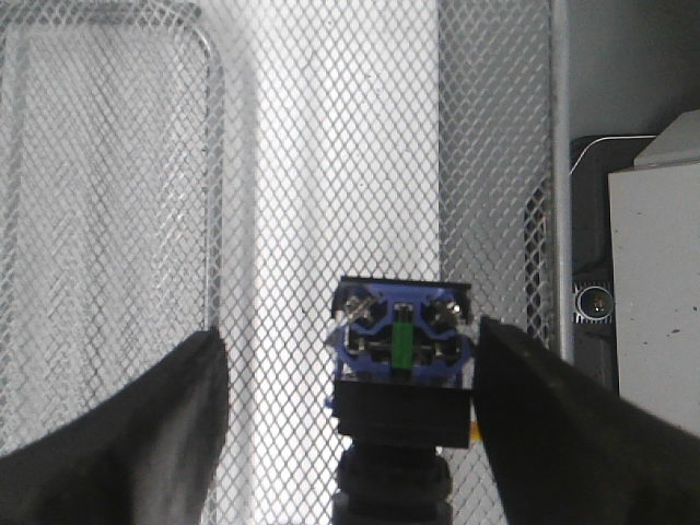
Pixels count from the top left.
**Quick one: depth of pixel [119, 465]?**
6.9 cm

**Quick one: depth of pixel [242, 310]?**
25.2 cm

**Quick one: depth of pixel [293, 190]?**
25.5 cm

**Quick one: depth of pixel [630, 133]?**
103.4 cm

